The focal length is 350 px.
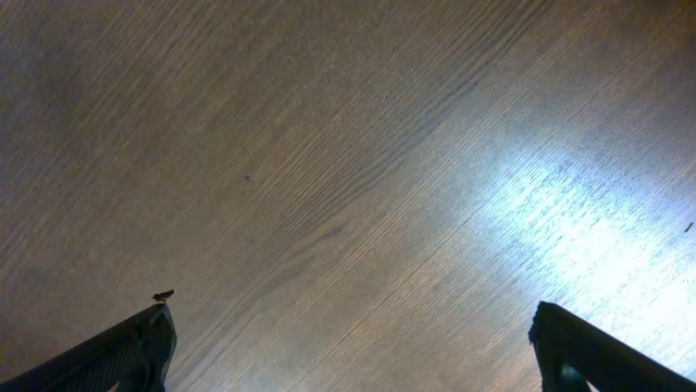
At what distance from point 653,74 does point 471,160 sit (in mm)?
161

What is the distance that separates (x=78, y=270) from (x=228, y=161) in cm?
15.5

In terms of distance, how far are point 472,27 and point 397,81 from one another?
6.8cm

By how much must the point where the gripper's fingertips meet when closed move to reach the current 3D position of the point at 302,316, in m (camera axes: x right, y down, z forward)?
(-0.037, 0.071, 0.214)

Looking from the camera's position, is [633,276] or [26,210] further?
[633,276]

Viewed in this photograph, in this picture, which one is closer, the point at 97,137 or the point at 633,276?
the point at 97,137

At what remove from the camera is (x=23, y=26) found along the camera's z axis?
24.3cm

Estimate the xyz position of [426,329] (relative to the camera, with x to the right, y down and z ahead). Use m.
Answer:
(0.075, 0.122, 0.320)

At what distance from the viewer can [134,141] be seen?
0.265 meters

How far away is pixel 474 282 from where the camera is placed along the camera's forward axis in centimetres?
31.2

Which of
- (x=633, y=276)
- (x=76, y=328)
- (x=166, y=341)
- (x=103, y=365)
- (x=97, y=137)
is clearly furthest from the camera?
(x=633, y=276)

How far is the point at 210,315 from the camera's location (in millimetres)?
302

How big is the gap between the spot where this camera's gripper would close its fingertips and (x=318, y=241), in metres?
0.200

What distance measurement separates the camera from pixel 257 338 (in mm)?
310

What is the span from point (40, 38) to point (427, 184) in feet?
0.991

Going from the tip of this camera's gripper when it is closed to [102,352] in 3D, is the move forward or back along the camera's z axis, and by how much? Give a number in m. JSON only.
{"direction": "back", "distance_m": 0.024}

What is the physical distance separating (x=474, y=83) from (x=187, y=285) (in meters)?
0.285

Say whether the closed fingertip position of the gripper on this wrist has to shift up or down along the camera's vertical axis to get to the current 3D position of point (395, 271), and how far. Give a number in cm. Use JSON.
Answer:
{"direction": "down", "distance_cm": 3.1}

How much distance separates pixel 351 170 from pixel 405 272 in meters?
0.101

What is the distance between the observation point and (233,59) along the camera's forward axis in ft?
0.844

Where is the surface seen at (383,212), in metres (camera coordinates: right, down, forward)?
(0.032, 0.015, 0.292)

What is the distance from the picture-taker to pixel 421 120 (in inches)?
10.90

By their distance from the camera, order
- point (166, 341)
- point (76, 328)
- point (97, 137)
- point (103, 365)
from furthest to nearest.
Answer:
point (76, 328) → point (97, 137) → point (166, 341) → point (103, 365)

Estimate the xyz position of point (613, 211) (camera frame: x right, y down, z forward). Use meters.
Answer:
(0.236, 0.015, 0.306)

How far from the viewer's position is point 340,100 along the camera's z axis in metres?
0.269

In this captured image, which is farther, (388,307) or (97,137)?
(388,307)

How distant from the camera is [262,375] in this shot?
0.319 m
